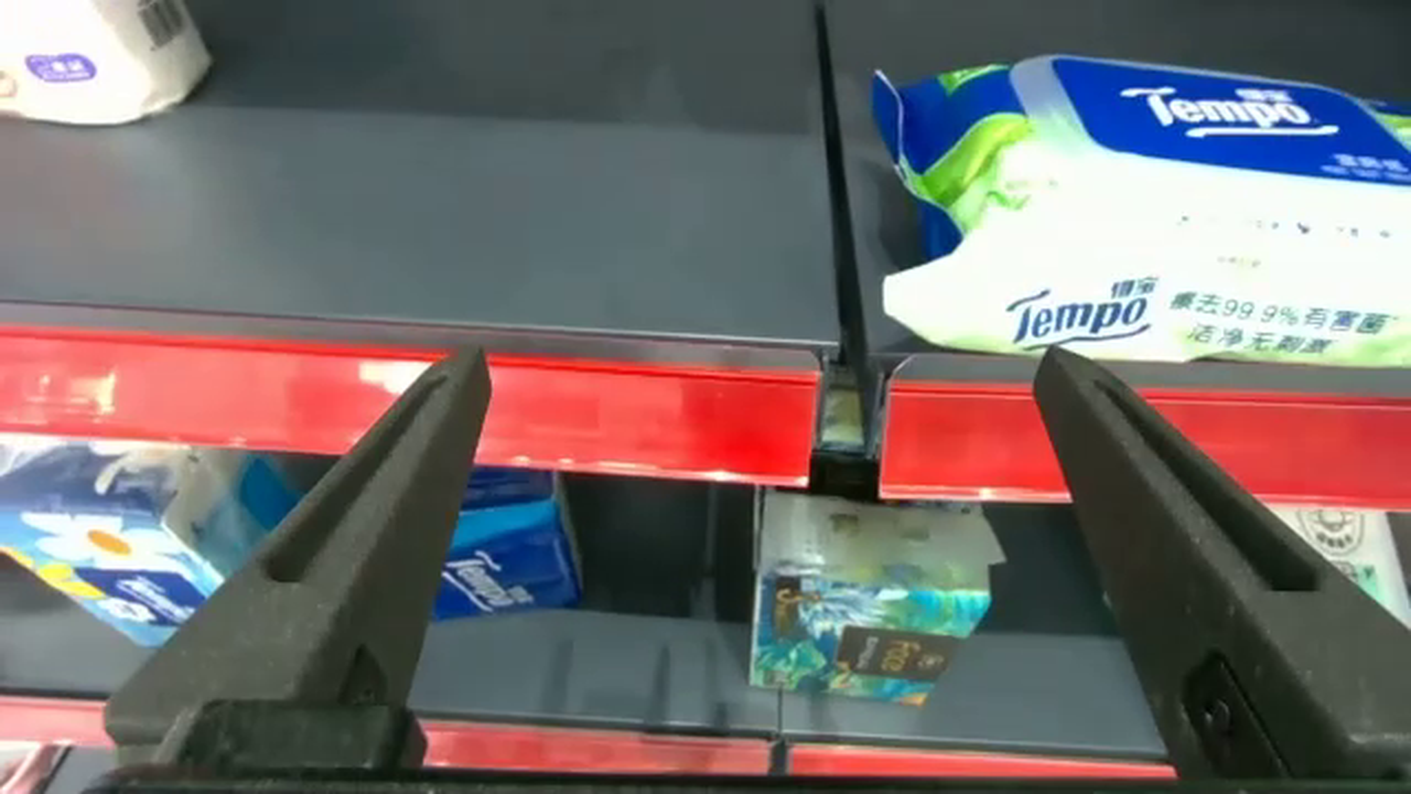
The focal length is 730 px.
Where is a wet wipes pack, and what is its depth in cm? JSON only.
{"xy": [1147, 177], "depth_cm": 20.1}
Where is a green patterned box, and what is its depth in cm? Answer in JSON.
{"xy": [860, 618], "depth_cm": 46.7}
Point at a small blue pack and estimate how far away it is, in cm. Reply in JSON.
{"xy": [497, 550], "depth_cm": 56.2}
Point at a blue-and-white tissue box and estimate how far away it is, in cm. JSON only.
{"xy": [89, 550], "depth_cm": 49.5}
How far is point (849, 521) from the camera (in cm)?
44.7
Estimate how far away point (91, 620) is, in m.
0.64
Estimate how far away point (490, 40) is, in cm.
40.6
